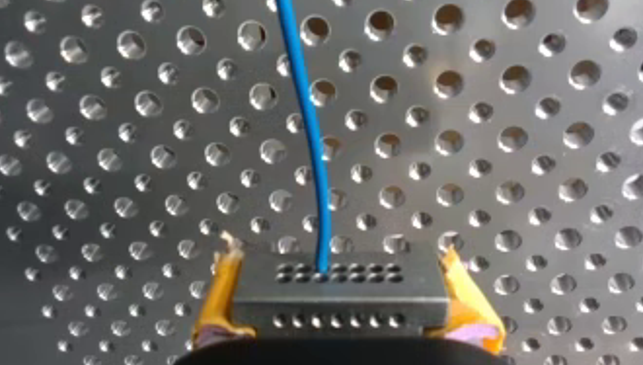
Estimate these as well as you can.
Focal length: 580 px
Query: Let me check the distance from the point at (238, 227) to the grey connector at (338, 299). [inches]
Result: 5
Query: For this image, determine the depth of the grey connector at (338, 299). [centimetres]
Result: 11
